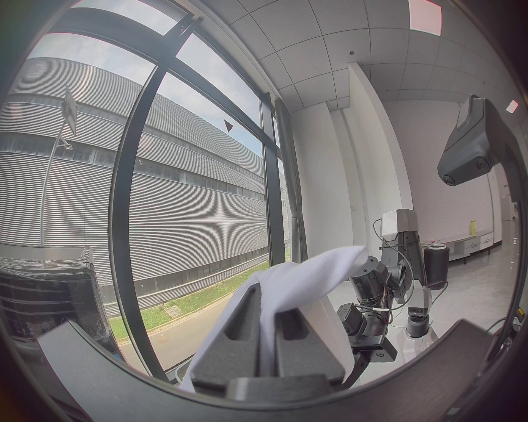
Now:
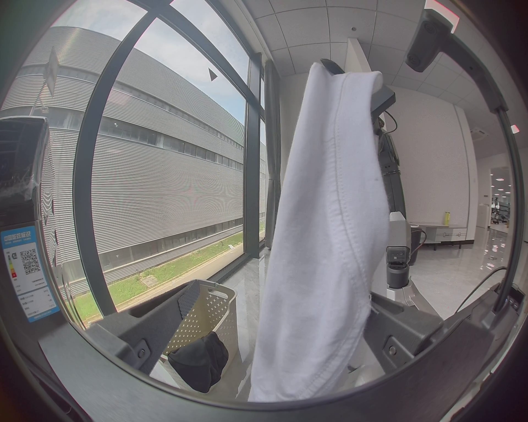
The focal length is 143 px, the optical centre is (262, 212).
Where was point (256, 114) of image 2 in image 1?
[272, 154]
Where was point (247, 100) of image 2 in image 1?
[263, 143]
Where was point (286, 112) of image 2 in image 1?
[301, 147]
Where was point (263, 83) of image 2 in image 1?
[276, 122]
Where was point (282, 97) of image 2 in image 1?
[295, 132]
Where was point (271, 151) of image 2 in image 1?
[291, 189]
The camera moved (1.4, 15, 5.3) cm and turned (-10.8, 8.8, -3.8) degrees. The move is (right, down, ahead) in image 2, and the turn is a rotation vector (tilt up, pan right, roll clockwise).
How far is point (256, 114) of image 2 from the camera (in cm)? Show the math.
Same point in image 1: (272, 154)
Lens distortion: too large to triangulate
Depth by eye ≈ 149.6 cm
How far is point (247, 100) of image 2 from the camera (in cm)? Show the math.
Same point in image 1: (263, 143)
Lens distortion: too large to triangulate
Depth by eye ≈ 139.0 cm
